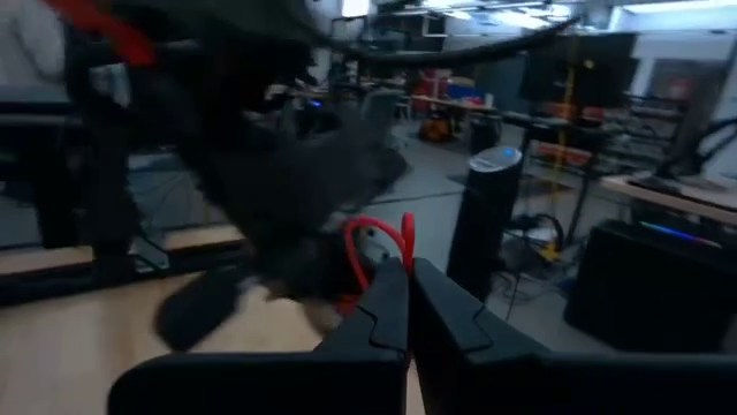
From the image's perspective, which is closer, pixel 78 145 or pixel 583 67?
pixel 78 145

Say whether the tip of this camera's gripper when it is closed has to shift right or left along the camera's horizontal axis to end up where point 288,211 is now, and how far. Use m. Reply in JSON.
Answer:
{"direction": "left", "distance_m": 0.058}

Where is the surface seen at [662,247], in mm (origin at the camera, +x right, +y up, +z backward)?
(1308, -172, -1664)

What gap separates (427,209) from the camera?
3.576 meters

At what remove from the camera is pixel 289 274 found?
0.702 ft

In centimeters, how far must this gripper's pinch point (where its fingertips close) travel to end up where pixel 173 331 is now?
12.8

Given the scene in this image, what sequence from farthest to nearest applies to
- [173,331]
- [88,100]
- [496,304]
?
[496,304], [88,100], [173,331]

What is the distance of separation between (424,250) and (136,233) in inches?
89.62

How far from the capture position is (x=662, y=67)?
4.065 metres

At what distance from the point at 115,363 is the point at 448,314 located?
0.569 m

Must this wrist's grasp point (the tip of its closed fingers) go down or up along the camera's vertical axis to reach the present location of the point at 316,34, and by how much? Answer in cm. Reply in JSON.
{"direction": "up", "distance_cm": 10.6}

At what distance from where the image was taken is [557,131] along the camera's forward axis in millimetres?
2416

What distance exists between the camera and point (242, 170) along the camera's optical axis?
0.210 meters

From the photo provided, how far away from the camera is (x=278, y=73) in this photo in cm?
19.1

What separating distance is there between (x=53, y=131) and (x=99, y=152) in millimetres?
503

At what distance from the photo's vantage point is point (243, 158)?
20.9 centimetres

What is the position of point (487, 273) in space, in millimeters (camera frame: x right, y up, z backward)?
(334, -187, -1077)

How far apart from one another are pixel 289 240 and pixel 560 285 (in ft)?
8.173

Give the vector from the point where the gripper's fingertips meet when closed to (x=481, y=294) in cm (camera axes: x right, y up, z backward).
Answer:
(31.4, -23.4, -99.2)

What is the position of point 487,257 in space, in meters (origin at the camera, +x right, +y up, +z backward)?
(0.327, -0.137, -1.054)

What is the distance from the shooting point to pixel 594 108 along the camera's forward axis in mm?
2242

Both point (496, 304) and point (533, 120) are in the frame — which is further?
point (533, 120)

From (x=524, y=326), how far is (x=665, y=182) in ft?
3.744

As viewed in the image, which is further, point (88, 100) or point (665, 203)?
point (665, 203)

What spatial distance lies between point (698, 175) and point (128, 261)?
10.054ft

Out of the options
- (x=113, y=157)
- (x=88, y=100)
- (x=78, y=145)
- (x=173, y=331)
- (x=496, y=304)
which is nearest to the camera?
(x=173, y=331)

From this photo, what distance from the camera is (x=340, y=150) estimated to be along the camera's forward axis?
8.22 inches
